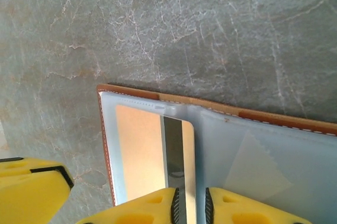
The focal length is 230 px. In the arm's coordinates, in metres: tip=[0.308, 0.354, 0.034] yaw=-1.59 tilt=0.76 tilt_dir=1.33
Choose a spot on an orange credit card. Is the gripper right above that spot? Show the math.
Orange credit card: pixel (139, 148)
Spot straight below the gripper: (202, 191)
Offset right in the picture ≈ -0.040 m
Offset up in the picture ≈ 0.007 m
Picture right, in the arm's axes = (cos(yaw), sin(yaw)) = (cos(-1.59), sin(-1.59)) = (-0.019, -1.000)
Picture up, in the arm's axes = (-sin(yaw), cos(yaw)) = (1.000, -0.019)
Move = offset right × picture right + offset up × picture up = -0.040 × (-0.019, -1.000) + 0.007 × (1.000, -0.019) = (0.008, 0.040) m
Target = tip + move = (0.308, 0.354) + (0.008, 0.040) = (0.316, 0.394) m
Length of the move = √(0.008² + 0.040²) = 0.041 m
Lined up (within 0.02 m)? 0.041 ≥ 0.02, so no
